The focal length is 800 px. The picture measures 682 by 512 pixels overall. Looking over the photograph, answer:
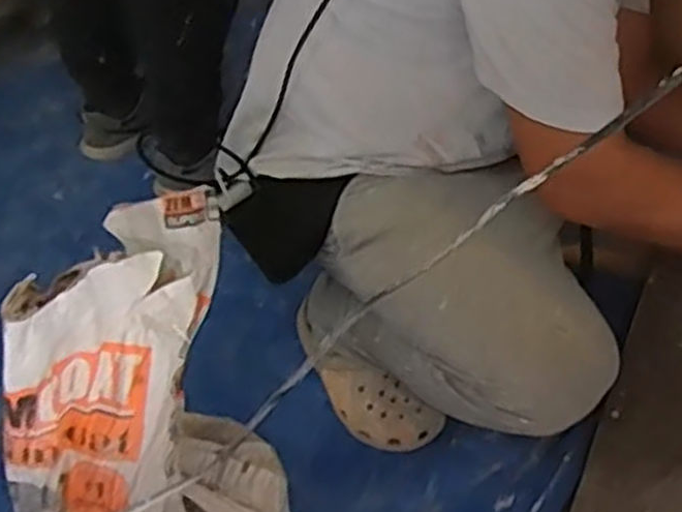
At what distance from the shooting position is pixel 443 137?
33.46 inches

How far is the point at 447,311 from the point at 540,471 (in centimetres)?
36.7

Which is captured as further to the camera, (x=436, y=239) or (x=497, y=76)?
(x=436, y=239)

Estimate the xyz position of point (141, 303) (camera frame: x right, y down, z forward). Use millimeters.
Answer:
(-155, 34, 683)

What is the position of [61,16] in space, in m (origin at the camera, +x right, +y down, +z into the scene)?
(-0.458, -0.404, 1.380)

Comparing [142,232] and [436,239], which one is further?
[436,239]

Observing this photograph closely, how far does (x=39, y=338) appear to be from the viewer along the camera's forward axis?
24.56 inches

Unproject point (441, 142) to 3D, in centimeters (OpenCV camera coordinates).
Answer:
(11.0, -12.4, 85.2)

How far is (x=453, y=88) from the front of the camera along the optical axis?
81.9 cm

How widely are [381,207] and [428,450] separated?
383mm

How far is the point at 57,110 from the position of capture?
5.641ft

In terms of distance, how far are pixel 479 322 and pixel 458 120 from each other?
21.6cm

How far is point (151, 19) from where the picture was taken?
1.206 m

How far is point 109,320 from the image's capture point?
2.221 feet

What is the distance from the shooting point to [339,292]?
1081mm

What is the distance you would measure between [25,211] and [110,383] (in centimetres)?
84.7

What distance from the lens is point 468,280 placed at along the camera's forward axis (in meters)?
0.782

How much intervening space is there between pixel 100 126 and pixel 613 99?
1.043 meters

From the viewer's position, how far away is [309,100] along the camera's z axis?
0.883 meters

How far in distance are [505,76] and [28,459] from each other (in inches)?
19.85
